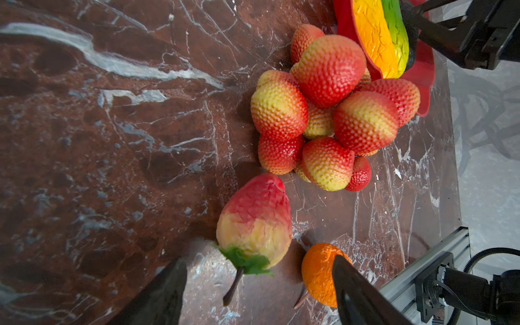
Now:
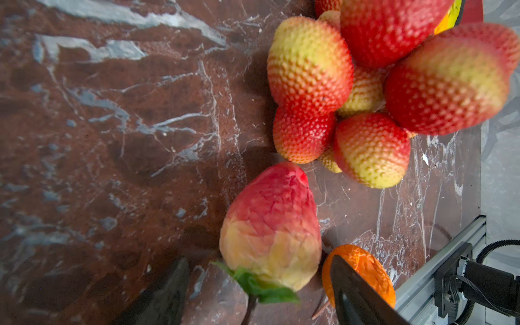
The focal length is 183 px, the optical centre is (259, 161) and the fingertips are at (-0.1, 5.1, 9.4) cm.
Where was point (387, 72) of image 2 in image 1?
[334, 109]
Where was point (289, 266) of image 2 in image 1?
[265, 244]
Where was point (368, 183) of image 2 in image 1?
[323, 187]
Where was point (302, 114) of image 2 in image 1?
[275, 139]
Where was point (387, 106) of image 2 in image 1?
[335, 132]
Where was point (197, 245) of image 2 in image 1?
[199, 236]
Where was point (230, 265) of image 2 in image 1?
[224, 245]
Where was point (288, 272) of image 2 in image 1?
[264, 248]
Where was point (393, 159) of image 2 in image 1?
[337, 169]
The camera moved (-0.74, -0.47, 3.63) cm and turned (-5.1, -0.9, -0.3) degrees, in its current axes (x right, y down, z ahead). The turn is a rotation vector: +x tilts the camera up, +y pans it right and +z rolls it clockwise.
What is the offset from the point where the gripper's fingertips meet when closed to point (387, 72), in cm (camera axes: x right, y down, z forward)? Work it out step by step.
Match in image 1: (334, 109)
Lens distortion: small
With the camera's turn undone = (334, 109) rotated by (5.1, 0.9, 0.3) degrees = (340, 91)
Parallax in x = 340 − 387 = -47 px
Pixels from centre = 340 − 259 = 81 px
Depth = (focal length × move right − pixels from centre × move ahead) ÷ parallax = (183 × (-0.74) − 81 × 3.63) ÷ (-47) = (-135.42 − 294.03) ÷ (-47) = -429.45 ÷ (-47) = 9.1 cm
Right of the camera ≈ 6.4 cm
Down from the camera ≈ -4.2 cm
From the fingertips = (right, down, depth) − fingertips = (6.4, -4.2, 9.1) − (-0.1, 5.1, 9.4) = (6.5, -9.3, -0.3) cm
If I closed now, would that point be between the fingertips? no
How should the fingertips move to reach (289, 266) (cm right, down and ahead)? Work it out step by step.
Match in image 1: (265, 244)
Lens distortion: small
With the camera's turn undone = (265, 244) rotated by (5.1, 0.9, 0.3) degrees = (267, 225)
Parallax in y = 225 − 266 = -41 px
Pixels from centre = 225 − 161 = 64 px
Depth = (focal length × move down − pixels from centre × move ahead) ÷ parallax = (183 × (-0.47) − 64 × 3.63) ÷ (-41) = (-86.01 − 232.32) ÷ (-41) = -318.33 ÷ (-41) = 7.8 cm
Right of the camera ≈ 1.3 cm
Down from the camera ≈ 4.2 cm
From the fingertips = (right, down, depth) − fingertips = (1.3, 4.2, 7.8) − (-0.1, 5.1, 9.4) = (1.4, -0.9, -1.6) cm
If I closed now, would that point be between the fingertips? maybe
